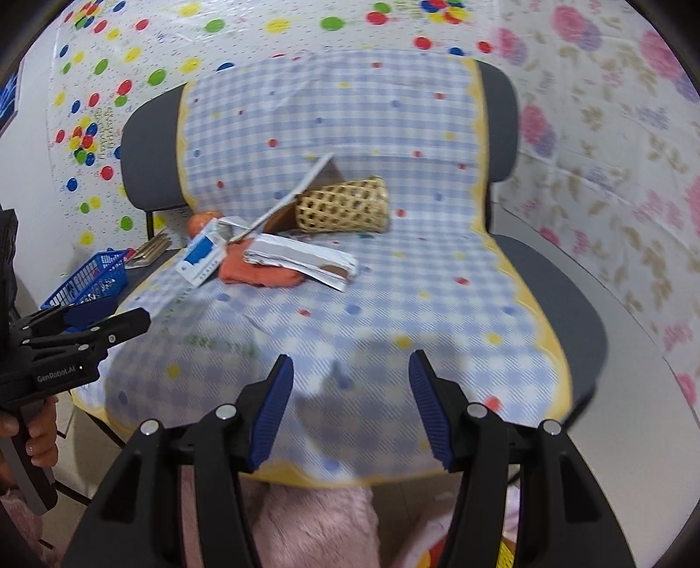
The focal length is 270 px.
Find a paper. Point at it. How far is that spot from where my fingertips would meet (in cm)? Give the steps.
Where the fingertips would meet: pixel (351, 369), depth ≈ 12.9 cm
Paper: pixel (331, 267), depth ≈ 29.5 cm
Ahead = object depth − fingertip depth = 29.5 − 12.9 = 16.6 cm
Right of the fingertips ≈ -2.0 cm
Down from the fingertips ≈ -6.7 cm
Total distance = √(ahead² + right² + down²) = √(16.6² + (-2.0)² + (-6.7)²) = 18.0 cm
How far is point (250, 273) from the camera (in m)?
0.290
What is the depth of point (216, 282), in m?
0.317
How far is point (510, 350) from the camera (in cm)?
21.6
